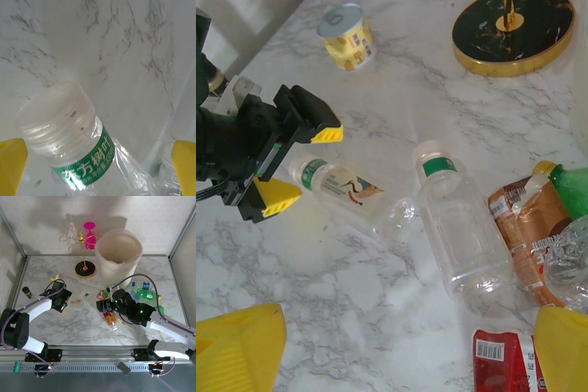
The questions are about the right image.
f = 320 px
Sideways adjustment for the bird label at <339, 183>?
7.3 cm to the left
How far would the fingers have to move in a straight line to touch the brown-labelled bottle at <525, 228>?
Roughly 18.5 cm
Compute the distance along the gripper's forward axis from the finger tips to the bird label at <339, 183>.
Roughly 23.4 cm
